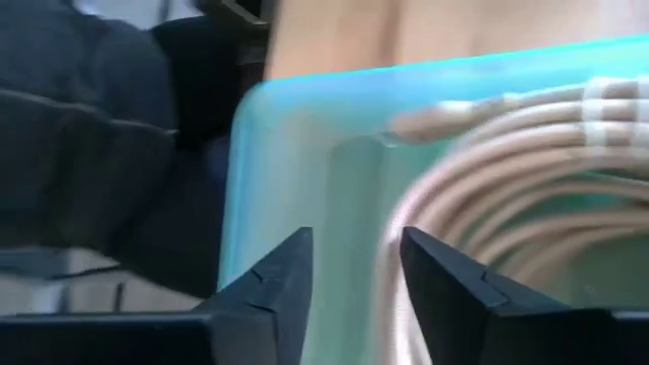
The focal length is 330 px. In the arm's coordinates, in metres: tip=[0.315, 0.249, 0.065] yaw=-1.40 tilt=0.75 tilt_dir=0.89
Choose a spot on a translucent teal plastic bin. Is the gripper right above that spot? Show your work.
Translucent teal plastic bin: at (320, 177)
Where the gripper would land: (423, 241)
Gap right in the image ≈ -0.059 m
Gap up in the image ≈ 0.038 m
Image right, in the arm's axes = (cos(yaw), sin(yaw)) = (cos(-1.40), sin(-1.40)) = (0.170, -0.985)
Image up, in the arm's axes = (-sin(yaw), cos(yaw)) = (0.985, 0.170)
Move = gap right × image right + gap up × image up = -0.059 × (0.170, -0.985) + 0.038 × (0.985, 0.170) = (0.027, 0.065) m
Goal = tip + move = (0.315, 0.249) + (0.027, 0.065) = (0.342, 0.314) m
Distance to move = √(0.027² + 0.065²) = 0.070 m
Lined up (within 0.02 m)? 0.070 ≥ 0.02, so no
